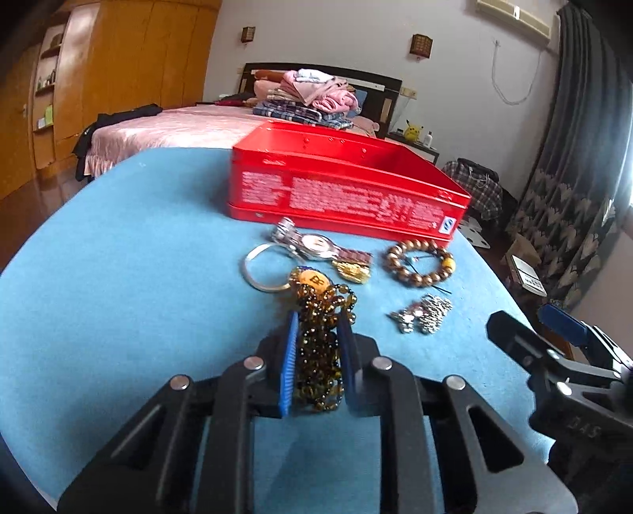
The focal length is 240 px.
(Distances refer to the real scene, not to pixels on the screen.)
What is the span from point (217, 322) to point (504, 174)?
2.616 m

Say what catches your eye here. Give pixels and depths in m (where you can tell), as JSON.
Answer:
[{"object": "amber bead necklace", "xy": [318, 347]}, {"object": "open red tin", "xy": [343, 194], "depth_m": 0.205}, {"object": "blue cloth", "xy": [118, 295], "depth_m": 0.119}]

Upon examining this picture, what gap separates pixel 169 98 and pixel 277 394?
3.716 m

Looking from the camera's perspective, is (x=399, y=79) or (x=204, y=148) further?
(x=399, y=79)

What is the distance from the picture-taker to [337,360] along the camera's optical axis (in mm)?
105

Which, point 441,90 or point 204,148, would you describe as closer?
point 204,148

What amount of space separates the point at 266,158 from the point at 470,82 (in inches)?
98.04

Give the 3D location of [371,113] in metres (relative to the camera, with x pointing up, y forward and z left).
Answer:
(1.415, 2.015, -0.516)

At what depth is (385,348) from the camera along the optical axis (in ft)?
0.443

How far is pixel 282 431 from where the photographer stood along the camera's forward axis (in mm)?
88

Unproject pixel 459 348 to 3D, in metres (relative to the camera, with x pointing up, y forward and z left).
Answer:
(-0.062, 0.141, -0.099)

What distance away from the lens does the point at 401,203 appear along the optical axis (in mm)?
212

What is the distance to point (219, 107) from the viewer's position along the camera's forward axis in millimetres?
1767

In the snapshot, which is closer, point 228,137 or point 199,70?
point 228,137

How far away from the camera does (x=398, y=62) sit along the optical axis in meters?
1.670

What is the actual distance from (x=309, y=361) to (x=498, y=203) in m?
2.315

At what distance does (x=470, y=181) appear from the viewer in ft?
5.627

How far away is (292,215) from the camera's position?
213 mm
